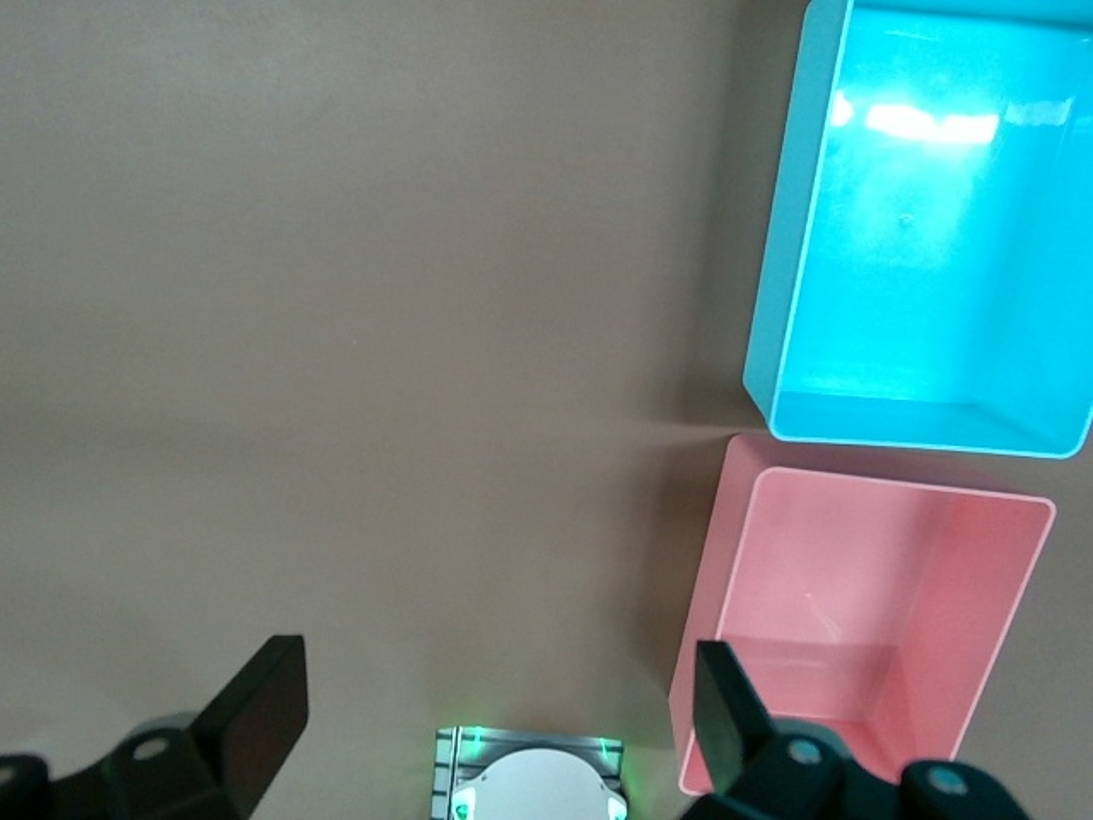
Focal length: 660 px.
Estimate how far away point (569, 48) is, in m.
0.47
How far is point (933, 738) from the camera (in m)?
0.57
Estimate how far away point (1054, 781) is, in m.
0.68
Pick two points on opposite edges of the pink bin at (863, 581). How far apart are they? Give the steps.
True size ≈ 23.8 cm
Edge pixels: (694, 596), (990, 666)
Size in pixels = √((990 − 694)² + (666 − 596)²) = 304 px
